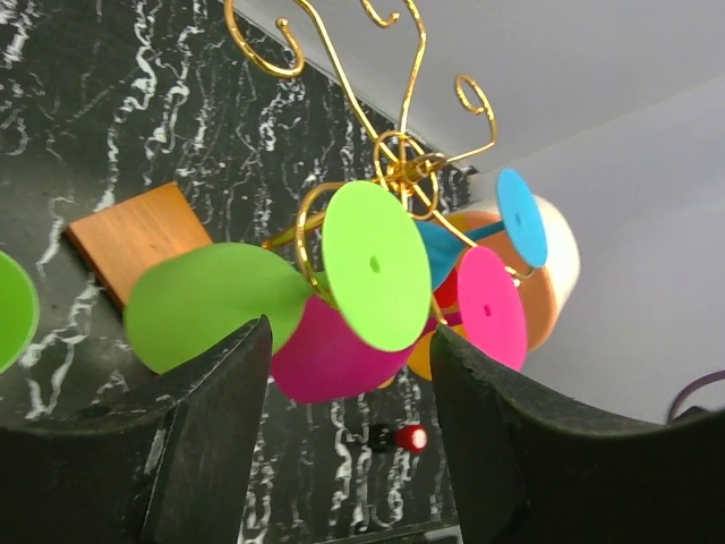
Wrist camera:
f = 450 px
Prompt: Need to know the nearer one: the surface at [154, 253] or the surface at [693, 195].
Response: the surface at [154, 253]

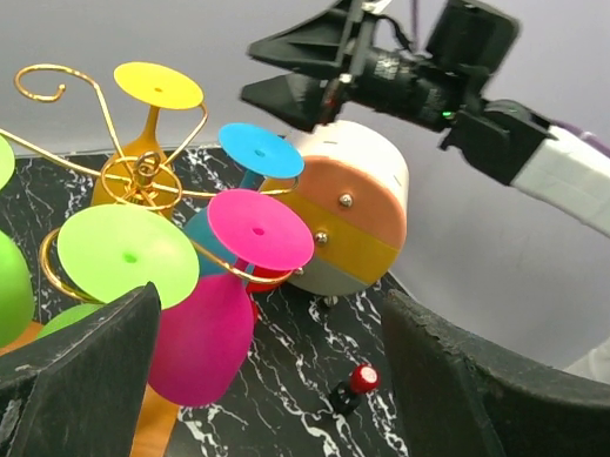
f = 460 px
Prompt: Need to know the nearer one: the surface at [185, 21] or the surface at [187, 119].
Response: the surface at [185, 21]

